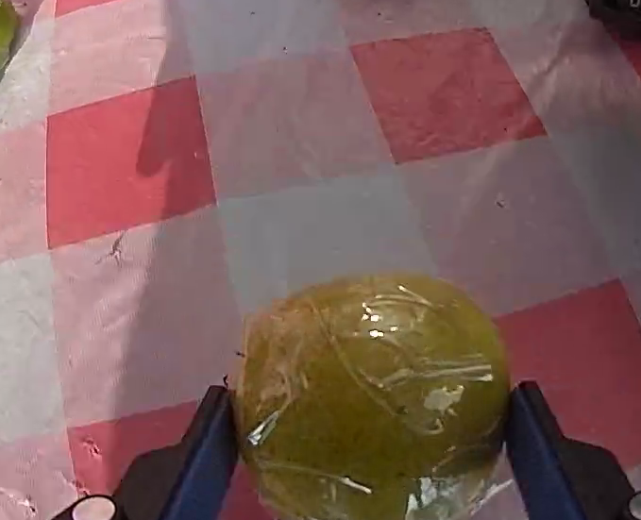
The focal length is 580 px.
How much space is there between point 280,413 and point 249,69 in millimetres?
156

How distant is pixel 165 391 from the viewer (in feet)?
0.541

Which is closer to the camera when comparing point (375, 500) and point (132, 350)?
point (375, 500)

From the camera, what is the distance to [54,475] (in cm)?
15.3

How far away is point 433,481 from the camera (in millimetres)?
97

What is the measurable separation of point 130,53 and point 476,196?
0.150 metres

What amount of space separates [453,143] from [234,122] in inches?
3.13

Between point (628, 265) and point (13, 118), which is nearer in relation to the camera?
point (628, 265)

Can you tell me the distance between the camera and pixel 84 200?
19.2cm

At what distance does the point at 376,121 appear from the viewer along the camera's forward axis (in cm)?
20.6

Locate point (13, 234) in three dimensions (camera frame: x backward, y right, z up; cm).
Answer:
(-18.7, -11.0, 0.9)

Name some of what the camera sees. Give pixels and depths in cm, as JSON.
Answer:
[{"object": "wrapped green fruit", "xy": [371, 411], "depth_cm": 9.6}, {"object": "checkered tabletop", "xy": [443, 96], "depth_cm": 21.2}]

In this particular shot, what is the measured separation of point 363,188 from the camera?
0.637ft

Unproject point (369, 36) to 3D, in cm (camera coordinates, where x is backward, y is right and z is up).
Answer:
(-22.5, 1.9, 9.1)

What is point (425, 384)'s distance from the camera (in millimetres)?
98

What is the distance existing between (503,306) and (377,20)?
0.131 metres

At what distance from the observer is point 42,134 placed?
0.205 metres

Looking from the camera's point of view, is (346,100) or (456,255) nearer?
(456,255)
